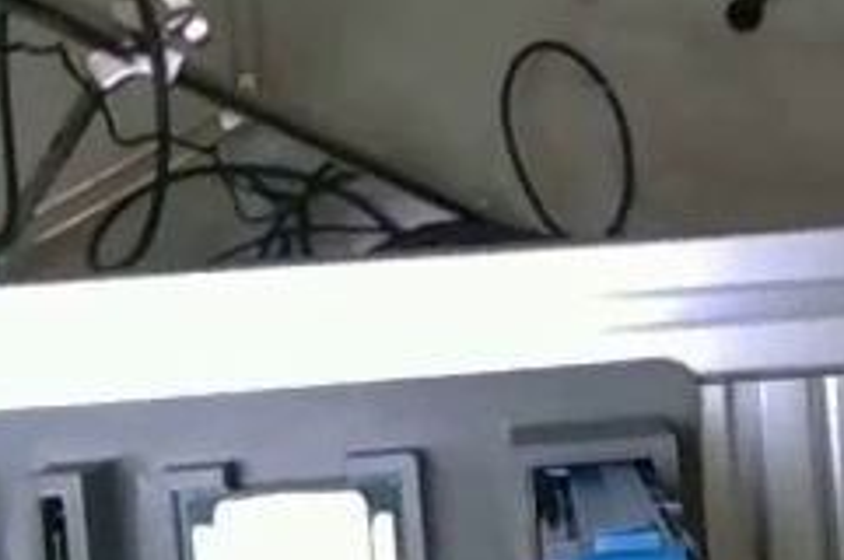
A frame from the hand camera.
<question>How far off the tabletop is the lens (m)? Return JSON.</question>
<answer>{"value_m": 0.354}</answer>
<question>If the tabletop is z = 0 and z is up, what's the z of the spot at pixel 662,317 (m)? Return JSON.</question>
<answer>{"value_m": 0.000}</answer>
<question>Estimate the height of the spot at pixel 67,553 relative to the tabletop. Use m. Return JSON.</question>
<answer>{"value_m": 0.029}</answer>
